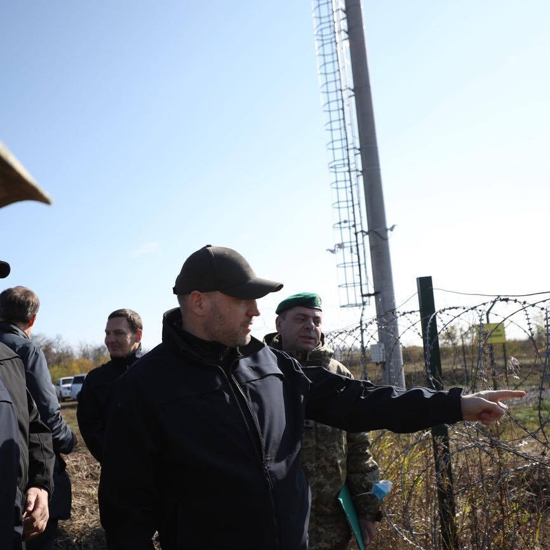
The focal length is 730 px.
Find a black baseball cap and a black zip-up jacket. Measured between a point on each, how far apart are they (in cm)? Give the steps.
Black baseball cap: pixel (221, 274), depth ~ 216.0 cm
Black zip-up jacket: pixel (223, 470), depth ~ 196.9 cm
Offset across the image ~ 54.3 cm
Depth offset = 216.0 - 196.9 = 19.1 cm
Straight-line distance = sqrt(offset across the image**2 + depth offset**2) = sqrt(54.3**2 + 19.1**2) = 57.6 cm
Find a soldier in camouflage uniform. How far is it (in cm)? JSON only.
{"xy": [326, 486], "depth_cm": 273.9}
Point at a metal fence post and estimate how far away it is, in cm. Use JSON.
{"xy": [443, 469], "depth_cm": 283.1}
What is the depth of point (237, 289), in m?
2.148
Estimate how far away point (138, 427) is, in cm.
200.1
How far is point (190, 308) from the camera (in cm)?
219.5
